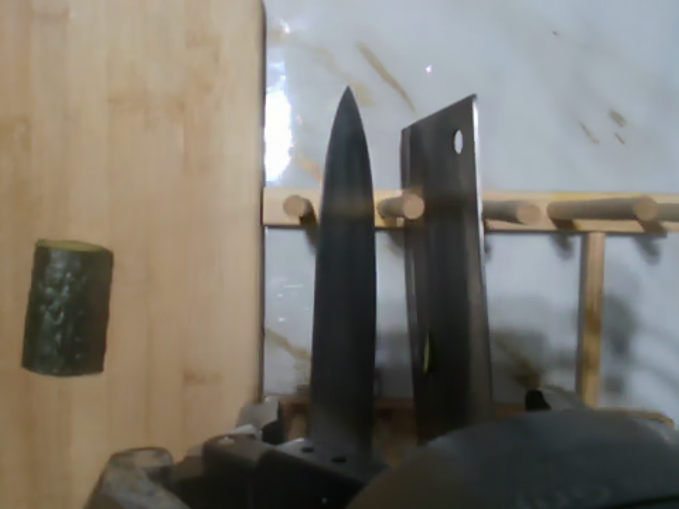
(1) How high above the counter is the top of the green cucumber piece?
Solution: Approximately 52 millimetres.
